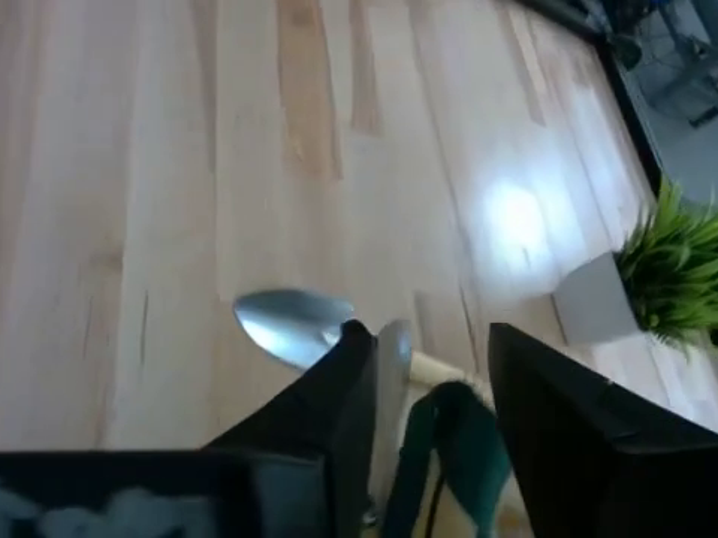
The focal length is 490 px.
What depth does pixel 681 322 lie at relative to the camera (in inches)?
12.48

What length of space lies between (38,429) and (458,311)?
0.815 feet

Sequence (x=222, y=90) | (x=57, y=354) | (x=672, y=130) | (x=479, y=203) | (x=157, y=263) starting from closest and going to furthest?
(x=57, y=354)
(x=157, y=263)
(x=222, y=90)
(x=479, y=203)
(x=672, y=130)

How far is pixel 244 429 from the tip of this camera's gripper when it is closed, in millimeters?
56

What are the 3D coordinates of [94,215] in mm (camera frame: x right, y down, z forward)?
(-131, -27, 253)

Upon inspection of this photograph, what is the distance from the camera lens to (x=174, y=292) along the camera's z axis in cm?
25.7

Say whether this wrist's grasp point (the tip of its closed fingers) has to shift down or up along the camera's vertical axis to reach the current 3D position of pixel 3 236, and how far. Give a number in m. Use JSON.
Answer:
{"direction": "up", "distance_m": 0.032}

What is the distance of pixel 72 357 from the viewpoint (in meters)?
0.224

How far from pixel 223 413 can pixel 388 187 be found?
19.8 centimetres

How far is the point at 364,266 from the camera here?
0.322 metres

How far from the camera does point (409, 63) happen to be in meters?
0.438

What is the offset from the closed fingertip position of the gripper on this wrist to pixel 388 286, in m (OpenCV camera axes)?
(0.001, -0.007, 0.217)

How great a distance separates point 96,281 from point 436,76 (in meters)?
0.342

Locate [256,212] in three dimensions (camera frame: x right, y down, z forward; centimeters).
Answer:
(-6.1, -3.4, 30.0)

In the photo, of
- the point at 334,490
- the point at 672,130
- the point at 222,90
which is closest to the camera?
the point at 334,490

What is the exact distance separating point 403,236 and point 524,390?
27.1 cm

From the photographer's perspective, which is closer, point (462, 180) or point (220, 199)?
point (220, 199)

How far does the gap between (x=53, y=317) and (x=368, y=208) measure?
0.643 ft

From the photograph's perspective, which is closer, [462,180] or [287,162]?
[287,162]

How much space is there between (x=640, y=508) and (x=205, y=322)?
0.770 feet

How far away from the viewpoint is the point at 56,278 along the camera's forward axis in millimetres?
233

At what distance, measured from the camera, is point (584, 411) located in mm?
63

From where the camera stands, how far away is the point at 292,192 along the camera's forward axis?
0.318 meters

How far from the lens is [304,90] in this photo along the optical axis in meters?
0.360

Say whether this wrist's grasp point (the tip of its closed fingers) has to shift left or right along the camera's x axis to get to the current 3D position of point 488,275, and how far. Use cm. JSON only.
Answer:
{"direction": "right", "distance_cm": 8.3}

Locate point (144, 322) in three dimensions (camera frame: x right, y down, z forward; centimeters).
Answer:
(-10.3, 2.6, 24.4)
